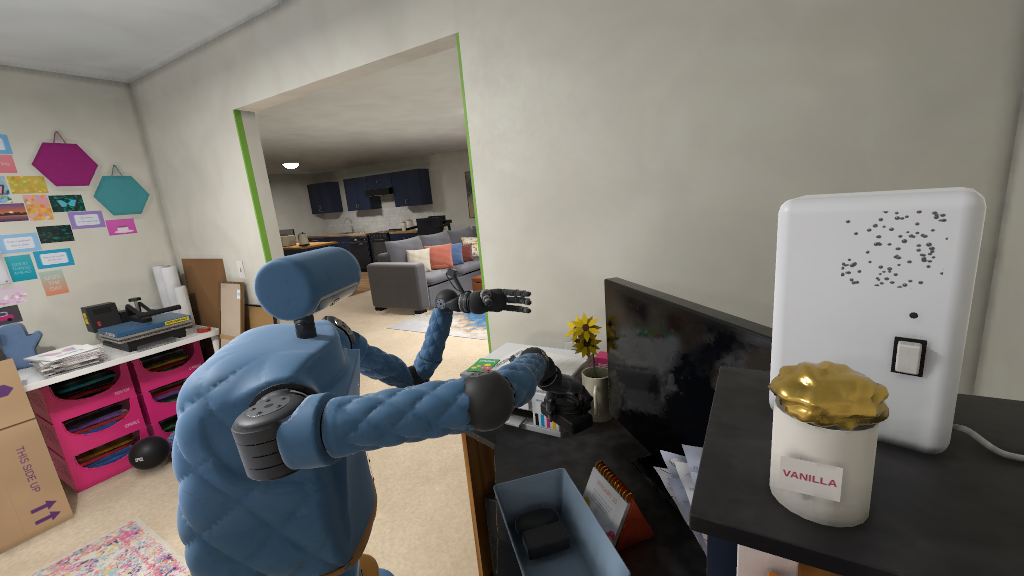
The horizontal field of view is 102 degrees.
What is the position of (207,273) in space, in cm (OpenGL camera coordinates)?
(-213.3, 10.2, -292.6)

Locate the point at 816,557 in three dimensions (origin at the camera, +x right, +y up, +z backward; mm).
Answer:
(229, -203, -315)

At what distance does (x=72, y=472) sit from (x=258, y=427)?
9.669 feet

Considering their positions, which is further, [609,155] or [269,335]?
[609,155]

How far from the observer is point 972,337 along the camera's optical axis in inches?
41.04

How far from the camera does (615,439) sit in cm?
122.2

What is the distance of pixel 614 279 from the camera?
1182 mm

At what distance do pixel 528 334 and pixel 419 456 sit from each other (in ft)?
4.201

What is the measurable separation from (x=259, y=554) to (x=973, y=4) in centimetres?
182.2

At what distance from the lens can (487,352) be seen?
159.42 inches

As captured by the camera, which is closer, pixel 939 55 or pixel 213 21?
pixel 939 55

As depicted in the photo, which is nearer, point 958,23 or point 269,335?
point 269,335

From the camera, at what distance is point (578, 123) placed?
4.617 ft

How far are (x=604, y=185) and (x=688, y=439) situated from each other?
33.25 inches

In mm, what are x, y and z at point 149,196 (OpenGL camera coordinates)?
(-2590, 654, -2985)

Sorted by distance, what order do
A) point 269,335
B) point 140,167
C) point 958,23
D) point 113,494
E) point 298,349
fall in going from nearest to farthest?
point 298,349 → point 269,335 → point 958,23 → point 113,494 → point 140,167

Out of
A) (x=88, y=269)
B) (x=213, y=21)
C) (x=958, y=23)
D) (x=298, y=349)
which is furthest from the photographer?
(x=88, y=269)

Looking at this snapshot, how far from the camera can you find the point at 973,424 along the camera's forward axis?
443 mm

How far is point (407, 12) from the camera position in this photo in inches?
64.59

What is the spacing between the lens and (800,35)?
3.521 feet

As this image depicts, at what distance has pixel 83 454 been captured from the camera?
251.4cm

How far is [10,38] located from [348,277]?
2.767 m

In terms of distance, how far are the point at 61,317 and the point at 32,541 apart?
1291 mm
